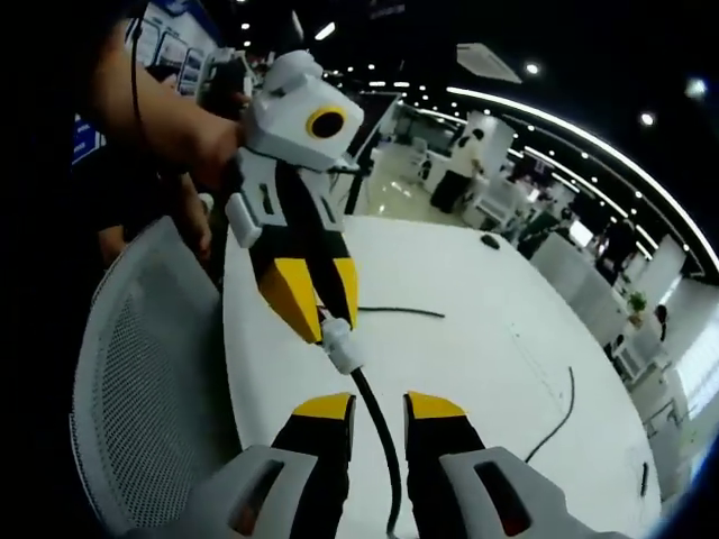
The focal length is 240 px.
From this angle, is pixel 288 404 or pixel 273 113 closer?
pixel 273 113

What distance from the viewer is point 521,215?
8.883 ft

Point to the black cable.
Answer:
[382,431]

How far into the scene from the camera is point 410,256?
607mm

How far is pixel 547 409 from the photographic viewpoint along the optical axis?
33.9 centimetres

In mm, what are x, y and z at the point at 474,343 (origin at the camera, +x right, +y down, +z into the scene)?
(209, 127, 434)

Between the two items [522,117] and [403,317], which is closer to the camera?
[403,317]

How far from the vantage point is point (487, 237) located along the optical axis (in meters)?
0.916

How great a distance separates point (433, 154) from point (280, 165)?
470.1 centimetres

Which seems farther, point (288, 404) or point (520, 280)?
point (520, 280)

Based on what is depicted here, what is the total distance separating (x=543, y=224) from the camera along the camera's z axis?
2079mm

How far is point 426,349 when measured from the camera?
1.263 ft

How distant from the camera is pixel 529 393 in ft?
1.193

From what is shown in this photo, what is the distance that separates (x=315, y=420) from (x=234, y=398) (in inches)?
8.89

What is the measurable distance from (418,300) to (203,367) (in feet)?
1.319

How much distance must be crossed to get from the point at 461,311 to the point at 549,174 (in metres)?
3.638

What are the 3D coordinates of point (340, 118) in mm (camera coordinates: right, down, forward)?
(-18, -101, 123)

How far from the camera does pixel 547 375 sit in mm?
418
